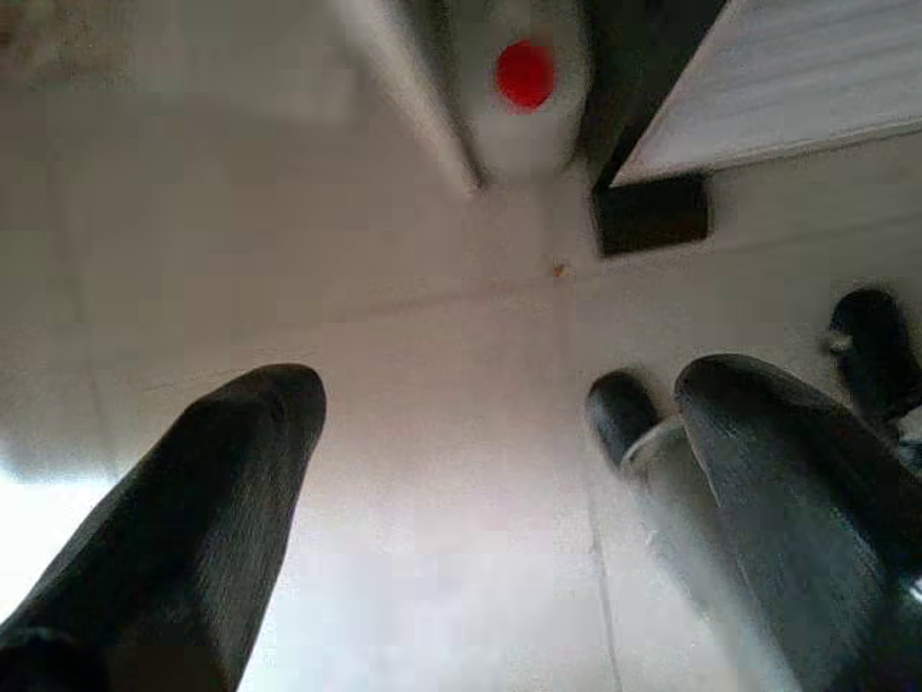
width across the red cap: 4.1 cm
